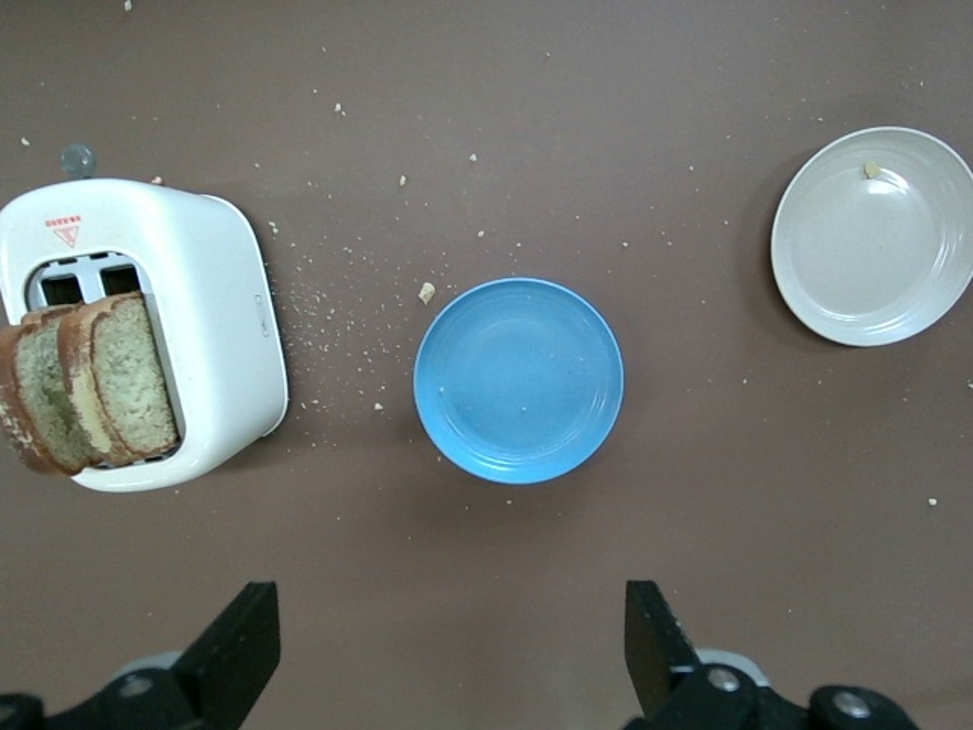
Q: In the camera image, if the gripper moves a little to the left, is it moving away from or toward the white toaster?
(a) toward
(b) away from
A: (a) toward
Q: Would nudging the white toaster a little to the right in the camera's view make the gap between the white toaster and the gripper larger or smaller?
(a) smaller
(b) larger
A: (a) smaller
